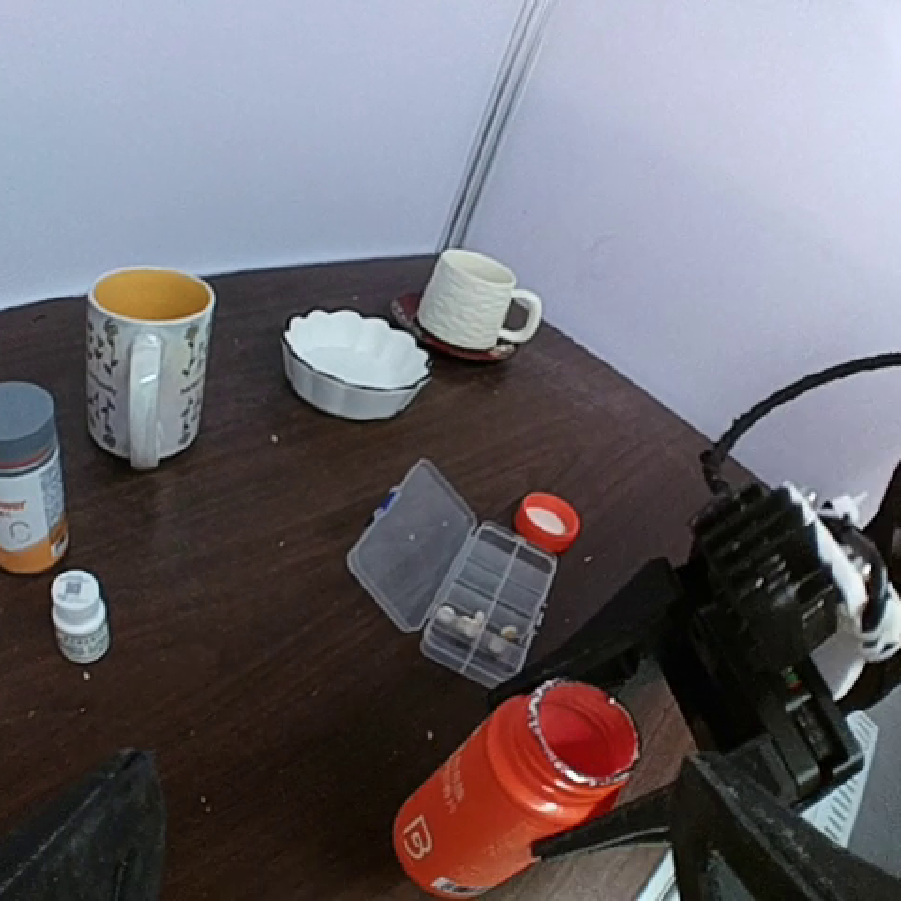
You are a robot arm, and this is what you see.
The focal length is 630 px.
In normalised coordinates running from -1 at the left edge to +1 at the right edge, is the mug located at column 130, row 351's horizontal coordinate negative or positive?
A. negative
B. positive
A
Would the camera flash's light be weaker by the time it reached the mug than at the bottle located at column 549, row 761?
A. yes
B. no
A
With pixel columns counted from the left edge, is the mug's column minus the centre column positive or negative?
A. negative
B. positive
A
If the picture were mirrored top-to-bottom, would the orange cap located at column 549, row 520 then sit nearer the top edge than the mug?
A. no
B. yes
B
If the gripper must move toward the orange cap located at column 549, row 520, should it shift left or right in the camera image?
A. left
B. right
B
